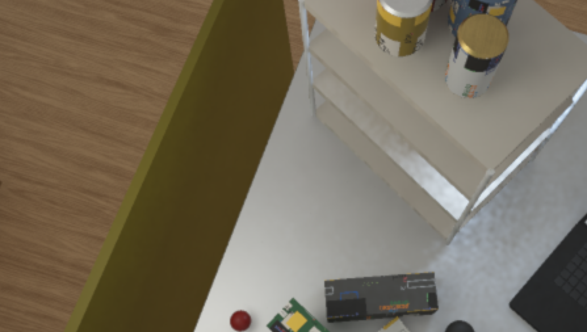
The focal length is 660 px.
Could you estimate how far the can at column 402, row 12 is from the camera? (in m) 0.86 meters
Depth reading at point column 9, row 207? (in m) 2.11 meters
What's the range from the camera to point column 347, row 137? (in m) 1.35 meters
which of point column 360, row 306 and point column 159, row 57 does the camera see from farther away point column 159, row 57
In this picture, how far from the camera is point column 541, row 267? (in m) 1.23 meters
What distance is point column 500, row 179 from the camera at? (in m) 1.16 meters
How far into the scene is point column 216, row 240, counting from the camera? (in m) 1.82 meters
